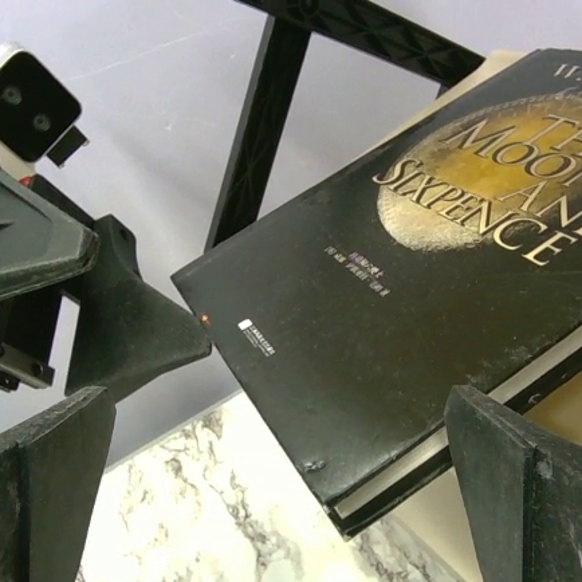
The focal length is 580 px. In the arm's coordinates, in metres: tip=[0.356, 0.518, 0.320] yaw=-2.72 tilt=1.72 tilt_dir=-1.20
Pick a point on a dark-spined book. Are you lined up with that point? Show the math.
Dark-spined book: at (480, 254)
Spot straight below the gripper: (304, 447)
Gap right in the picture ≈ 0.064 m
Gap up in the picture ≈ 0.059 m
Picture right, in the arm's axes = (cos(yaw), sin(yaw)) = (cos(-2.72), sin(-2.72)) = (-0.912, -0.409)
Picture up, in the arm's axes = (-sin(yaw), cos(yaw)) = (0.409, -0.912)
Move = gap right × picture right + gap up × picture up = 0.064 × (-0.912, -0.409) + 0.059 × (0.409, -0.912) = (-0.034, -0.080) m
New position = tip + move = (0.356, 0.518) + (-0.034, -0.080) = (0.322, 0.438) m
Distance to move = √((-0.034)² + (-0.080)²) = 0.087 m
Lined up (within 0.02 m)? 0.087 ≥ 0.02, so no
